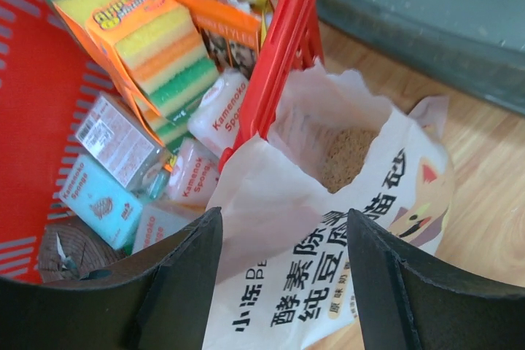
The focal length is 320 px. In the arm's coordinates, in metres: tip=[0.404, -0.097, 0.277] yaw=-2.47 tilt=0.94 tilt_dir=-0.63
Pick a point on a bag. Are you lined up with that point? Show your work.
Bag: at (284, 295)
Going straight down, the gripper lands at: (302, 209)
Error right in the picture ~ -0.021 m
Error up in the picture ~ -0.064 m
Picture right, in the arm's axes = (cos(yaw), sin(yaw)) = (cos(-2.47), sin(-2.47)) = (-0.783, -0.622)
Picture up, in the arm's axes = (-sin(yaw), cos(yaw)) = (0.622, -0.783)
Move = error right * picture right + error up * picture up = -0.021 * (-0.783, -0.622) + (-0.064) * (0.622, -0.783) = (-0.023, 0.063) m
Target = tip + move = (0.404, -0.097) + (-0.023, 0.063) = (0.381, -0.034) m
Distance to move = sqrt((-0.023)**2 + 0.063**2) = 0.067 m
Lined up (within 0.02 m)? 0.067 >= 0.02, so no
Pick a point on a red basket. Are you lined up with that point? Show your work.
Red basket: at (39, 80)
Going straight down, the gripper lands at: (302, 209)
Error right in the picture ~ -0.314 m
Error up in the picture ~ 0.119 m
Picture right, in the arm's axes = (cos(yaw), sin(yaw)) = (cos(-2.47), sin(-2.47)) = (-0.783, -0.622)
Picture up, in the arm's axes = (-sin(yaw), cos(yaw)) = (0.622, -0.783)
Move = error right * picture right + error up * picture up = -0.314 * (-0.783, -0.622) + 0.119 * (0.622, -0.783) = (0.320, 0.102) m
Target = tip + move = (0.404, -0.097) + (0.320, 0.102) = (0.724, 0.005) m
Distance to move = sqrt(0.320**2 + 0.102**2) = 0.336 m
Lined up (within 0.02 m)? 0.336 >= 0.02, so no
